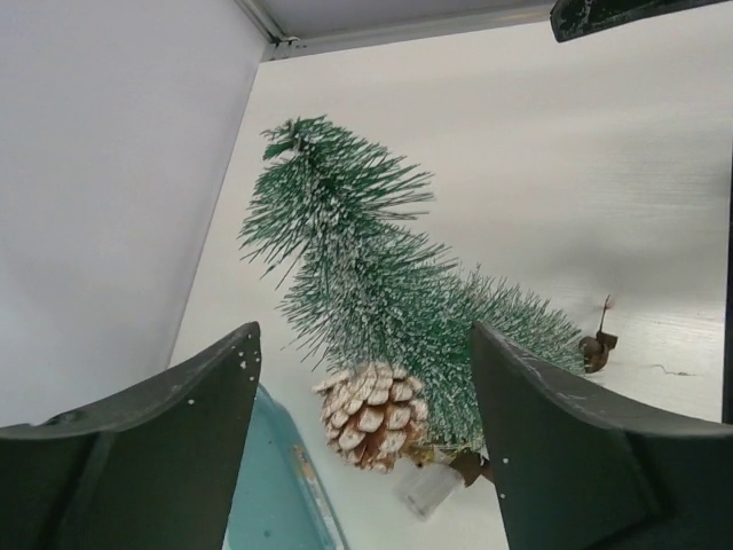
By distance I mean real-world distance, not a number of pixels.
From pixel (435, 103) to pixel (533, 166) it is 17.7 centimetres.
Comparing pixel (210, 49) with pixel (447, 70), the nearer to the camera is pixel (447, 70).
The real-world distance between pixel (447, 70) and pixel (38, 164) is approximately 54.9 centimetres.
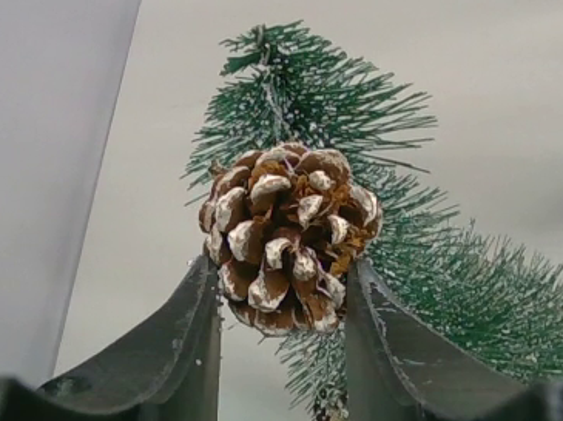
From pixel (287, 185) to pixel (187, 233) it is 55.3 centimetres.
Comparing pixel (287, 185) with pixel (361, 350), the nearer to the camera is pixel (361, 350).
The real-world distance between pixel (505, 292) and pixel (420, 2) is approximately 43.2 centimetres.
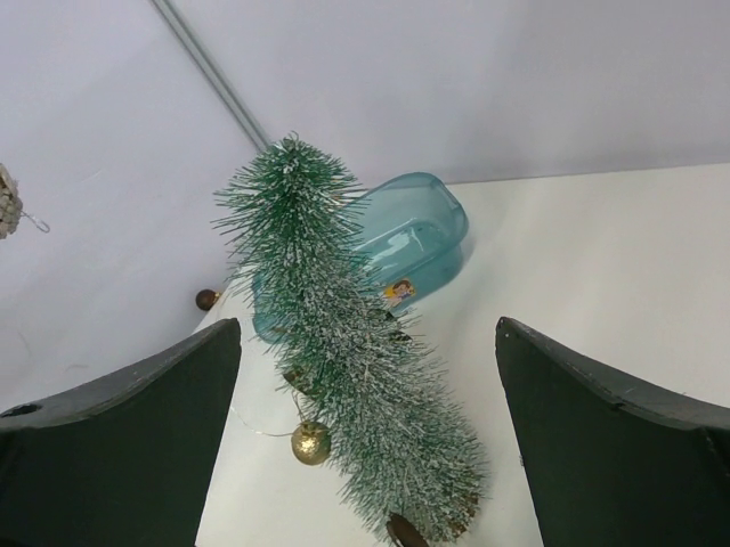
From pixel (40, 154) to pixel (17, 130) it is 4.4 centimetres.
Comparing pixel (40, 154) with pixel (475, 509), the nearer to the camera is pixel (475, 509).
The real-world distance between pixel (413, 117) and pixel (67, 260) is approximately 66.5 centimetres.
